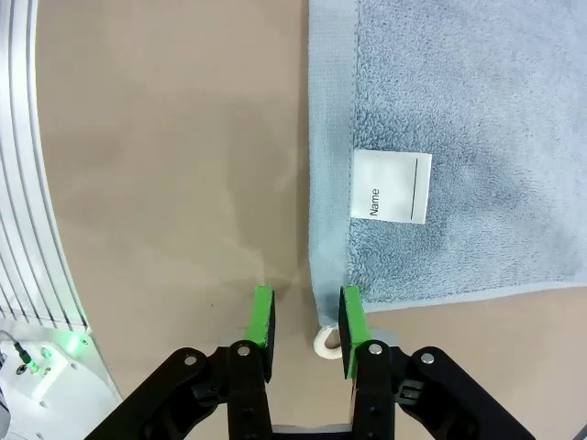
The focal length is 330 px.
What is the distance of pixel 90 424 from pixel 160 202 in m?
0.394

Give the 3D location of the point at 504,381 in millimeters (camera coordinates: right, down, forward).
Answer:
(165, 121, 206)

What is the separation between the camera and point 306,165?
0.138 meters

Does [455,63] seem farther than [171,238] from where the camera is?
No

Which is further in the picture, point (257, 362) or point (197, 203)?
point (197, 203)

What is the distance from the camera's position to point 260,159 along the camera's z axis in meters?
0.137

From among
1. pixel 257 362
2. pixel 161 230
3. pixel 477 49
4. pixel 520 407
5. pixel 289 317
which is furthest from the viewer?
pixel 520 407

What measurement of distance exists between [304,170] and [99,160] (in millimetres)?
96

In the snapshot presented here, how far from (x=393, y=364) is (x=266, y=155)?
0.310 feet

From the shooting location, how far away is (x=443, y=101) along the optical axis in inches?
4.98

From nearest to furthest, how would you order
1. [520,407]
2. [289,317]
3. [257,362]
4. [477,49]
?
[257,362]
[477,49]
[289,317]
[520,407]

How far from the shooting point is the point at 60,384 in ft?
1.055

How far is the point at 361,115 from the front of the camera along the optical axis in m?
0.129

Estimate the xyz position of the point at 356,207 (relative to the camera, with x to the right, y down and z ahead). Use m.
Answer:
(0.027, -0.009, 0.146)

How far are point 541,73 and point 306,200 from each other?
0.440 feet

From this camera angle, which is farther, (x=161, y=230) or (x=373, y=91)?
(x=161, y=230)

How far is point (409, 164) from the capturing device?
0.451 ft

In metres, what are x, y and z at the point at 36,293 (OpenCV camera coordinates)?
(-0.338, 0.086, 0.334)

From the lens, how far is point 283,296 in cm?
16.5

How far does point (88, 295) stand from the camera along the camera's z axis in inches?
6.53

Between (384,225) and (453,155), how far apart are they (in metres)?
0.046

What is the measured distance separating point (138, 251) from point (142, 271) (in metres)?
0.012

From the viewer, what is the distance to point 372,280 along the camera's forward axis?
161 millimetres
